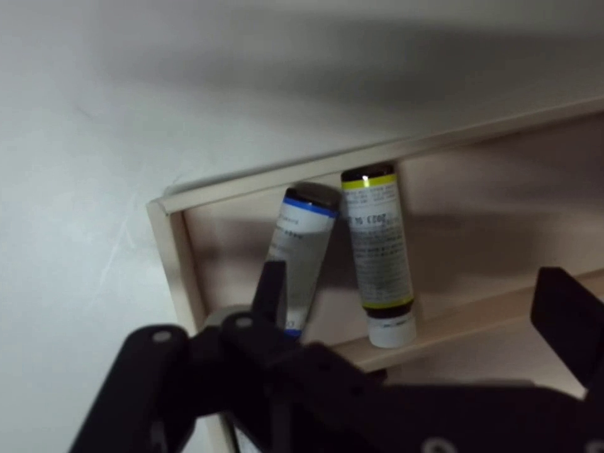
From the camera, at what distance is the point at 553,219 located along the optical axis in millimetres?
219

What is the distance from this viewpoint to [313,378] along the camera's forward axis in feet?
0.289

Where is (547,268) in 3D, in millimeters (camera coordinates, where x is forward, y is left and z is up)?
(149, -81, -14)

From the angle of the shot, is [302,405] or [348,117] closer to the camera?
[302,405]

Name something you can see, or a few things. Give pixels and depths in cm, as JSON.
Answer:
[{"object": "blue-banded bottle", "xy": [306, 245], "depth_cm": 18.8}, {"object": "tray", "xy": [274, 178], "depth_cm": 19.4}, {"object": "yellow-banded bottle", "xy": [379, 245], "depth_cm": 19.1}]

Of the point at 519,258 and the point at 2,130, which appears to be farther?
the point at 519,258

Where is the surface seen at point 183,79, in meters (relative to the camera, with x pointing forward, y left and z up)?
(0.199, 0.050, 0.062)

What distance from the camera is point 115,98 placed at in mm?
197

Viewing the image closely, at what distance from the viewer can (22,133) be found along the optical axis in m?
0.196

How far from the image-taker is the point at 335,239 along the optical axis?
0.210m

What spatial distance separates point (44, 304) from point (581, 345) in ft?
0.674

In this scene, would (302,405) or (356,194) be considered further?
(356,194)

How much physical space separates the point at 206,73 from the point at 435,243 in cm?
12.8

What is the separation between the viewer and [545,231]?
0.718ft

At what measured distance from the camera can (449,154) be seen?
210mm

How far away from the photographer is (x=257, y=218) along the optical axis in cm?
20.5

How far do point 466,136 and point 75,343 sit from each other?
7.68 inches

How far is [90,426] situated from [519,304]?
0.191 m
